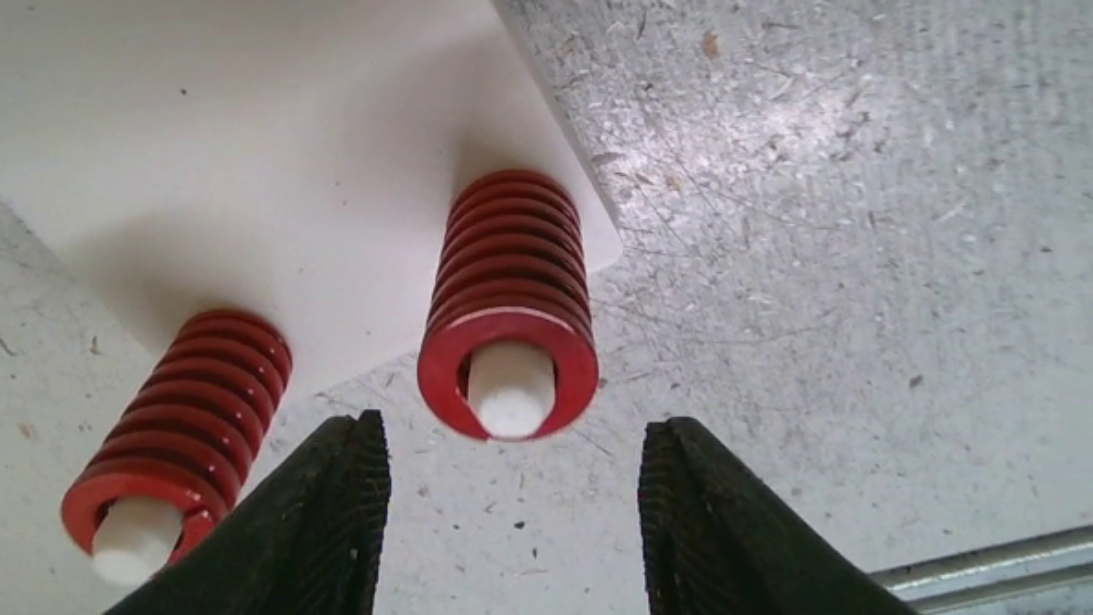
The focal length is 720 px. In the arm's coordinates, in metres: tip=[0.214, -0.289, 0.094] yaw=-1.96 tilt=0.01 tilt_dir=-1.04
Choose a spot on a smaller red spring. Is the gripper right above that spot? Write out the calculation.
Smaller red spring: pixel (511, 279)
Going straight down, the gripper lands at: (522, 395)
Offset right in the picture ~ -0.002 m
Offset up in the picture ~ 0.009 m
Picture right, in the arm's axes = (cos(yaw), sin(yaw)) = (cos(-1.96), sin(-1.96)) = (-0.379, -0.925)
Picture up, in the arm's axes = (-sin(yaw), cos(yaw)) = (0.925, -0.379)
Move = offset right * picture right + offset up * picture up = -0.002 * (-0.379, -0.925) + 0.009 * (0.925, -0.379) = (0.009, -0.002) m
New position = tip + move = (0.214, -0.289) + (0.009, -0.002) = (0.223, -0.291) m
Distance to move = sqrt(0.009**2 + (-0.002)**2) = 0.009 m
Lined up (within 0.02 m)? 0.009 < 0.02, so yes
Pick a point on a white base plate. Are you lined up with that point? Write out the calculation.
White base plate: pixel (217, 43)
Going straight down, the gripper lands at: (522, 395)
Offset right in the picture ~ -0.061 m
Offset up in the picture ~ 0.041 m
Picture right, in the arm's axes = (cos(yaw), sin(yaw)) = (cos(-1.96), sin(-1.96)) = (-0.379, -0.925)
Picture up, in the arm's axes = (-sin(yaw), cos(yaw)) = (0.925, -0.379)
Move = offset right * picture right + offset up * picture up = -0.061 * (-0.379, -0.925) + 0.041 * (0.925, -0.379) = (0.061, 0.041) m
New position = tip + move = (0.214, -0.289) + (0.061, 0.041) = (0.275, -0.248) m
Distance to move = sqrt(0.061**2 + 0.041**2) = 0.073 m
Lined up (within 0.02 m)? 0.073 >= 0.02, so no
